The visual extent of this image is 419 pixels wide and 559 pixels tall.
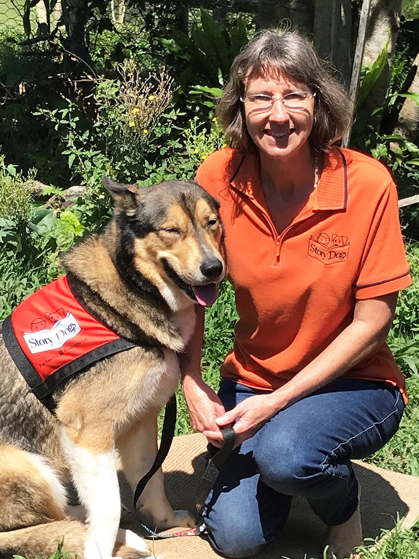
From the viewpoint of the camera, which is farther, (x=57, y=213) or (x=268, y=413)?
(x=57, y=213)

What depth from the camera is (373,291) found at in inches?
109

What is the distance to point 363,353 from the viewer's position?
2.80 metres

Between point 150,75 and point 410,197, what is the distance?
2.71 metres

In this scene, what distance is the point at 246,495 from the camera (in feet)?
9.85

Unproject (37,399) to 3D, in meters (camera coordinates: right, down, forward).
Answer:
(-0.71, 0.49, 2.79)

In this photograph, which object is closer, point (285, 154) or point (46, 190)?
point (285, 154)

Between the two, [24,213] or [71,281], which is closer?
[71,281]

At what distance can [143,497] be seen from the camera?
312cm

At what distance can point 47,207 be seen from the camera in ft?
19.8

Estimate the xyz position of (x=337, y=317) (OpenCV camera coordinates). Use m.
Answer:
(0.55, 0.16, 2.90)

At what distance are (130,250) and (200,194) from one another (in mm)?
394

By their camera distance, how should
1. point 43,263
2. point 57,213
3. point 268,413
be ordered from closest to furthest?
point 268,413 < point 43,263 < point 57,213

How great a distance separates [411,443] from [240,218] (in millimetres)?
1757

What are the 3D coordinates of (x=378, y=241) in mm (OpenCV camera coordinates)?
(697, -157, 2795)

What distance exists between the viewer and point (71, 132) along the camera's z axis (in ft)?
18.6

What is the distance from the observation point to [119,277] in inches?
113

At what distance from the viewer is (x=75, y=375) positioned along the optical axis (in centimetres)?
276

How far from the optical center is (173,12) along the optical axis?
307 inches

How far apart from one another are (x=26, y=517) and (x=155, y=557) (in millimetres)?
573

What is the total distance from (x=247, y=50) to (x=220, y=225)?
2.55 ft

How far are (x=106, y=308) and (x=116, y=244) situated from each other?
28 cm

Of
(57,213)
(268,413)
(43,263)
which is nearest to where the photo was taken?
(268,413)
